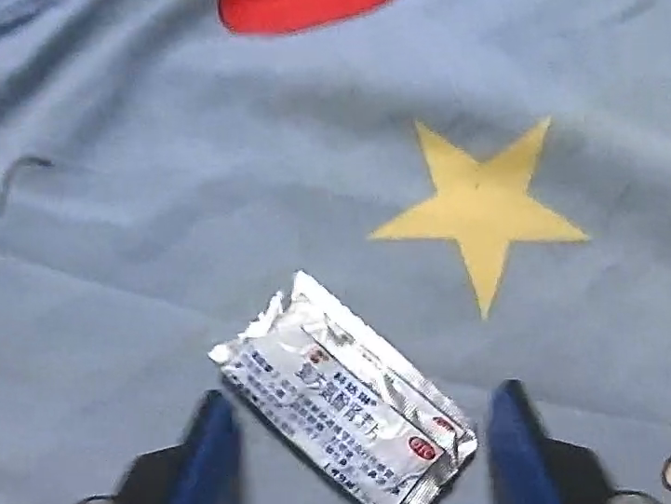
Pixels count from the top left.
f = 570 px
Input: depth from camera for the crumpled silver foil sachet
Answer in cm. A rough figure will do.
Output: 13cm
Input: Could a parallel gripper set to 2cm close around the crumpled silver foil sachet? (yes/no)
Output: no
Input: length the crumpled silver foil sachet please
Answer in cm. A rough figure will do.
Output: 6cm
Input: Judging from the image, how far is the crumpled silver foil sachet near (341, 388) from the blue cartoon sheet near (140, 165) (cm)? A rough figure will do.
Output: 8cm
